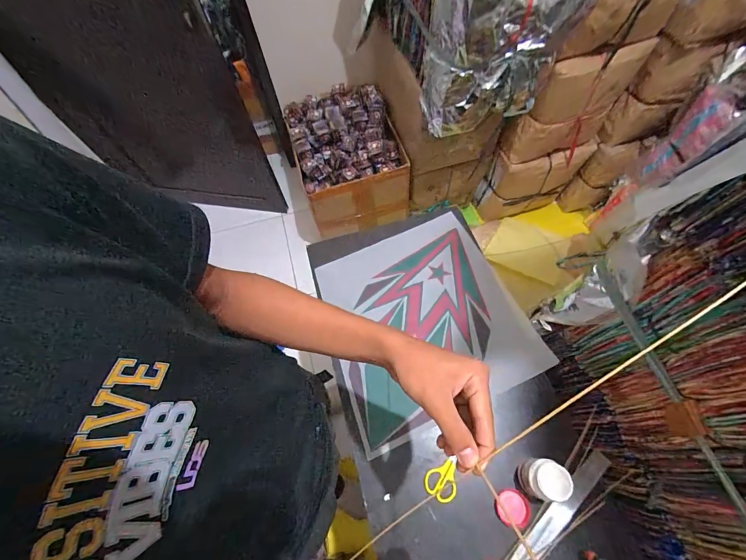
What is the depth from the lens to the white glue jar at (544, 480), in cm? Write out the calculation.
Edge pixels: (516, 480), (573, 480)
Physical size parallel to the image plane: about 9.1 cm
Size in pixels = 573 - 516 = 57 px
Focal length: about 320 px
Distance from the camera = focal length * physical size / size in pixels = 320 * 9.1 / 57 = 51.1 cm
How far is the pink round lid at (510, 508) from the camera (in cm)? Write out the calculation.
Edge pixels: (509, 488), (509, 526)
Physical size parallel to the image plane: about 6.3 cm
Size in pixels = 526 - 488 = 38 px
Distance from the camera = focal length * physical size / size in pixels = 320 * 6.3 / 38 = 53.1 cm
